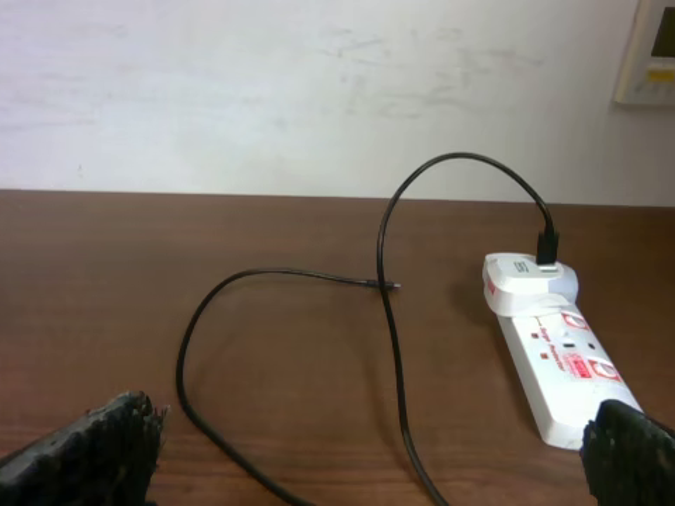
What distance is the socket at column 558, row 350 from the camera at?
Approx. 32.0 cm.

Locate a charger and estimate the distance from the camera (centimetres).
column 388, row 323, 39.1 cm

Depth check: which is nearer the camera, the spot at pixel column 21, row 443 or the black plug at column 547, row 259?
The spot at pixel column 21, row 443.

